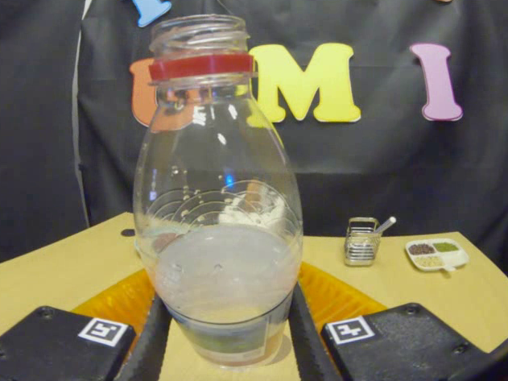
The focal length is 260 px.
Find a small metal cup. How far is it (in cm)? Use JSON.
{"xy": [361, 236], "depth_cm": 50.7}
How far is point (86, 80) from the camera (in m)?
1.02
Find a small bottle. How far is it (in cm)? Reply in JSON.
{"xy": [217, 208], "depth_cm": 8.4}
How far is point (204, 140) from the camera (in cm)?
8.3
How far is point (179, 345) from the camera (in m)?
0.31
